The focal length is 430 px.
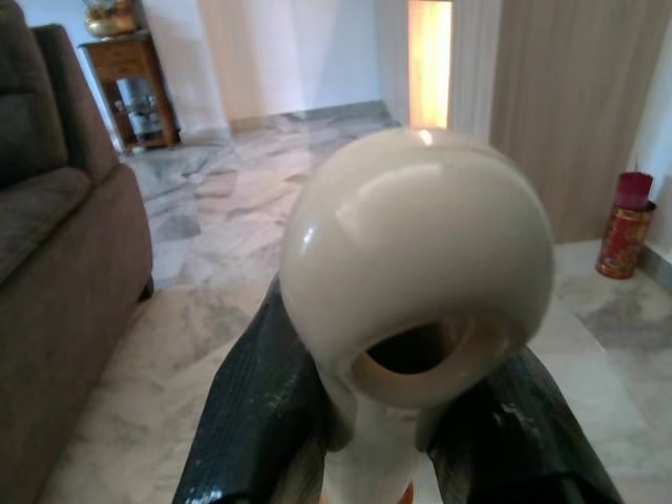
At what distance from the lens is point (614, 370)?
1006mm

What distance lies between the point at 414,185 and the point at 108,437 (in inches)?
45.51

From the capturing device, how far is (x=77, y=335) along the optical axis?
0.934 meters

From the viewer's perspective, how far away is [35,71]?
0.942m

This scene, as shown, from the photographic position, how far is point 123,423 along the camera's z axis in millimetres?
1009

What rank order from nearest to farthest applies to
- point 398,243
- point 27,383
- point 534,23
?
point 398,243 → point 27,383 → point 534,23

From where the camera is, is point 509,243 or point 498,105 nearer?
point 509,243

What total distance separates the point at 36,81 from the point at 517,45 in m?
1.142

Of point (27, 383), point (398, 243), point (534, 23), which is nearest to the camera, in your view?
point (398, 243)

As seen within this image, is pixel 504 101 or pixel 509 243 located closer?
pixel 509 243

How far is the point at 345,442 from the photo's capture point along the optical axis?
7.4 cm

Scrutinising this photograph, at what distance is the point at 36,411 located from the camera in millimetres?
832

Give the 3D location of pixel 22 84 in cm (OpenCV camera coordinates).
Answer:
(-68.0, -36.3, 91.9)

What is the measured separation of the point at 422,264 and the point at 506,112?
1288 mm

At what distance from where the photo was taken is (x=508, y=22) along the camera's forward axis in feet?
3.492

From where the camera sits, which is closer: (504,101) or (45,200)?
(45,200)

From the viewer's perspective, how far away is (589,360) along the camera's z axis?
103.4cm

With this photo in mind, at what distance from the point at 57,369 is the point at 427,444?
1.025m

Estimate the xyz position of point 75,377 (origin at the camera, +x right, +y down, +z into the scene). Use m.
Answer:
(-0.567, 0.267, 0.919)

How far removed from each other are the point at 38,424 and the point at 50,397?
0.170 ft

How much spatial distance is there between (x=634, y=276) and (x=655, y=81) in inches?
21.58

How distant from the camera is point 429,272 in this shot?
0.178 feet

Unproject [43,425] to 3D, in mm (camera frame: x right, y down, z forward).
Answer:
(-580, 339, 840)
